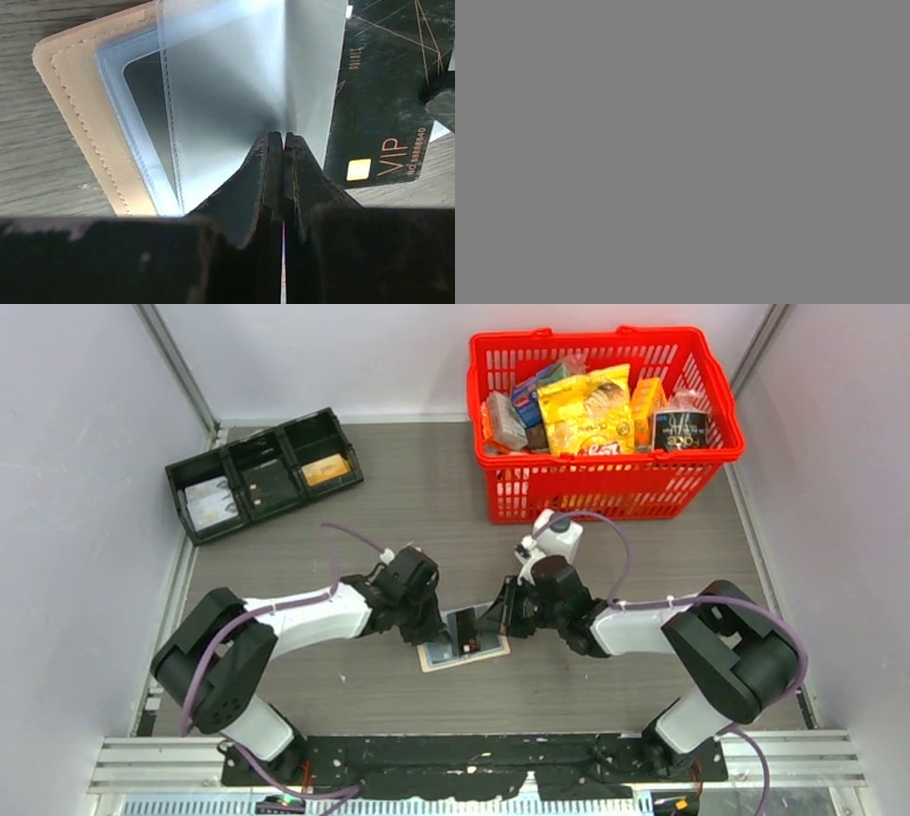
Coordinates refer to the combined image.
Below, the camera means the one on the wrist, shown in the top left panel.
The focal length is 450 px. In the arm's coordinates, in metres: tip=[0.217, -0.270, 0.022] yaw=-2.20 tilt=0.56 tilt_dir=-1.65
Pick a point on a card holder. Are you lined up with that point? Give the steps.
Card holder: at (91, 107)
Spot straight below the gripper: (267, 124)
Gap right in the picture ~ -0.053 m
Gap up in the picture ~ 0.030 m
Picture right, in the arm's axes = (cos(yaw), sin(yaw)) = (cos(-2.20), sin(-2.20)) = (-0.589, -0.808)
Picture up, in the arm's axes = (-sin(yaw), cos(yaw)) = (0.808, -0.589)
Move = gap right * picture right + gap up * picture up = -0.053 * (-0.589, -0.808) + 0.030 * (0.808, -0.589) = (0.055, 0.025) m
Goal = tip + move = (0.217, -0.270) + (0.055, 0.025) = (0.272, -0.245) m
Length of the move = sqrt(0.055**2 + 0.025**2) = 0.060 m
Lined up (within 0.02 m)? 0.060 >= 0.02, so no
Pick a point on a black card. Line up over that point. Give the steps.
Black card: at (387, 97)
Spot straight below the gripper: (267, 124)
Gap right in the picture ~ 0.035 m
Gap up in the picture ~ 0.011 m
Picture right, in the arm's axes = (cos(yaw), sin(yaw)) = (cos(-2.20), sin(-2.20)) = (-0.589, -0.808)
Picture up, in the arm's axes = (-sin(yaw), cos(yaw)) = (0.808, -0.589)
Move = gap right * picture right + gap up * picture up = 0.035 * (-0.589, -0.808) + 0.011 * (0.808, -0.589) = (-0.012, -0.035) m
Goal = tip + move = (0.217, -0.270) + (-0.012, -0.035) = (0.205, -0.305) m
Length of the move = sqrt((-0.012)**2 + (-0.035)**2) = 0.037 m
Lined up before moving (within 0.02 m)? 0.037 >= 0.02, so no
